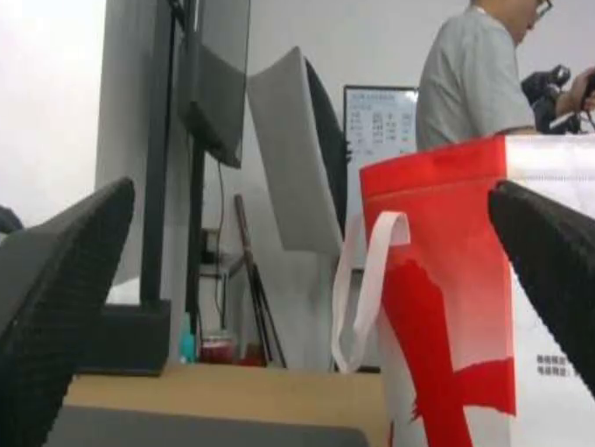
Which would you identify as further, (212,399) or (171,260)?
(171,260)

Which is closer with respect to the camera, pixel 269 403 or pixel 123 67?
pixel 269 403

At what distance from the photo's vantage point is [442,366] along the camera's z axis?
35.0 centimetres

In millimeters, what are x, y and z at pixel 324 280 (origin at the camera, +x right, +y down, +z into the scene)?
(202, 313, 3194)

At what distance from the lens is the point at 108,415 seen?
60.3cm

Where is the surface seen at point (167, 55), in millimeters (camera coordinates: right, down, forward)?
(-318, -309, 1010)

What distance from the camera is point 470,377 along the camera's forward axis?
1.100 ft

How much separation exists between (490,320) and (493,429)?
2.36 inches

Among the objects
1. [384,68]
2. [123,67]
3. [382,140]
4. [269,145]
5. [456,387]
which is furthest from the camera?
[384,68]

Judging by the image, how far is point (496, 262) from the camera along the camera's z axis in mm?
325

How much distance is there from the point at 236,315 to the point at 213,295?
1.217m

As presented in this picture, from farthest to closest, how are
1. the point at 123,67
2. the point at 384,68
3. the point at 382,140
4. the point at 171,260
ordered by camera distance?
the point at 384,68 > the point at 382,140 > the point at 171,260 > the point at 123,67

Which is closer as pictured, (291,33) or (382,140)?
(382,140)

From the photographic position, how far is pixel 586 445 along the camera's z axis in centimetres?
31.5

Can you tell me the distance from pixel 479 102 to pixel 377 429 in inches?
28.45

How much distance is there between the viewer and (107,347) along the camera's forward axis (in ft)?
2.505

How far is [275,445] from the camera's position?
578 mm

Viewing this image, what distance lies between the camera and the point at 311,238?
197.8 centimetres

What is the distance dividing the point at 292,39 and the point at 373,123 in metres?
0.867

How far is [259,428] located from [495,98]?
85.5cm

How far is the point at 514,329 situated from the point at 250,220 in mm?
2908

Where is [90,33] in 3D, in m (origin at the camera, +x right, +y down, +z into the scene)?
(-0.443, -0.305, 0.870)

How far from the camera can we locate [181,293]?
5.124 ft
